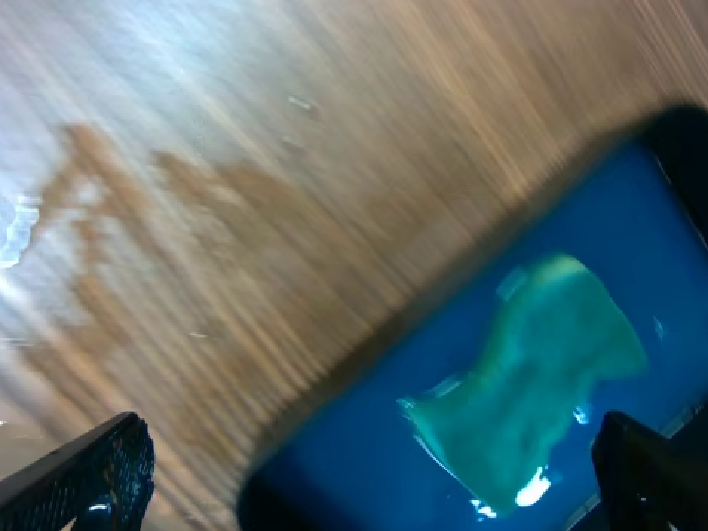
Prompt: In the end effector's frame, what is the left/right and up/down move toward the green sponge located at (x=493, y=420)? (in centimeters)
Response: 5.8 centimeters to the right / 9.3 centimeters down

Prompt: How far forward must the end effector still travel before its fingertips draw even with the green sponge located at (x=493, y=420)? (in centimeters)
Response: 10.2 centimeters

